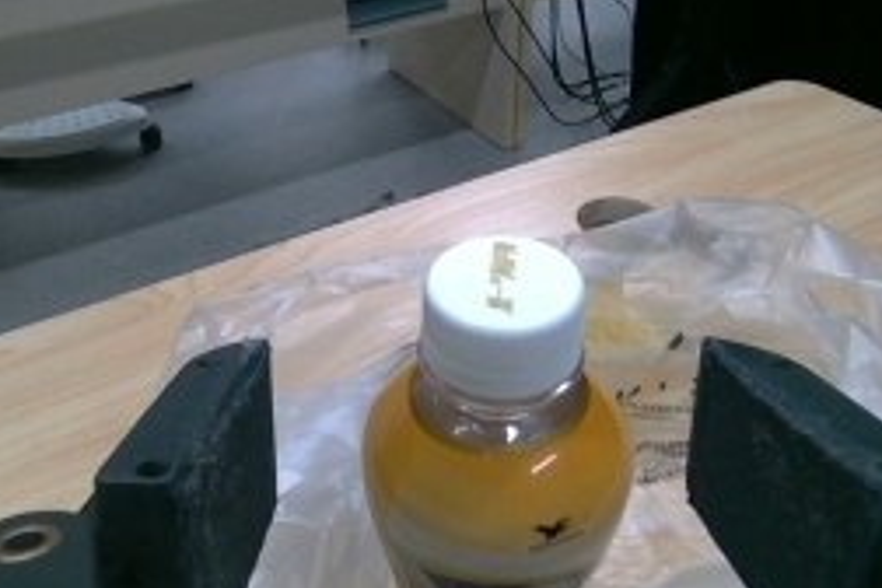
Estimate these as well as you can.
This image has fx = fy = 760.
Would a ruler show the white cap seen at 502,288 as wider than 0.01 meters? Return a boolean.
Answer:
true
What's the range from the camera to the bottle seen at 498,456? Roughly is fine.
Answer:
14 centimeters
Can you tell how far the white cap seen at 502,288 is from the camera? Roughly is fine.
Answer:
14 centimeters
